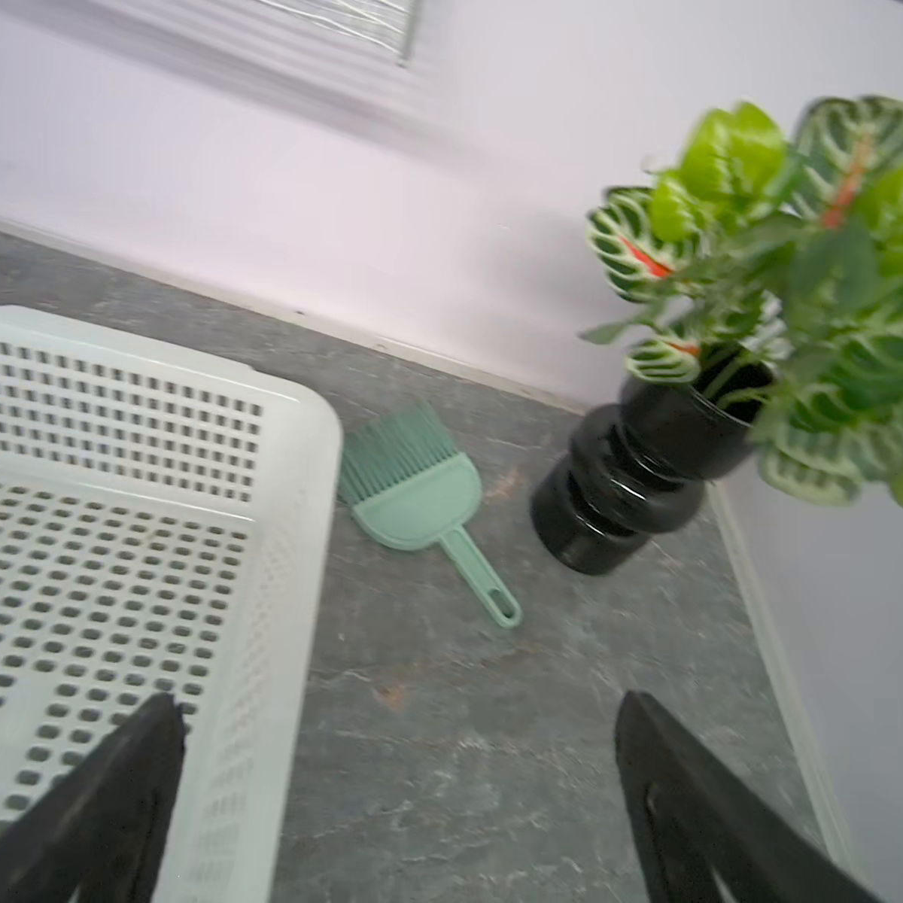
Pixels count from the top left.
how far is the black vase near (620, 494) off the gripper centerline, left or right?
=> Maybe 0.156 m to the right.
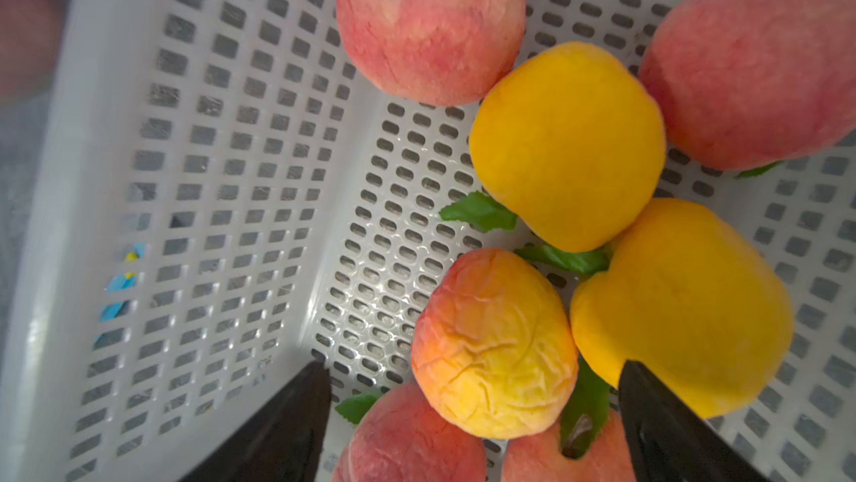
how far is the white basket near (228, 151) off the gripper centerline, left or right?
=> Maybe 0.096 m to the left.
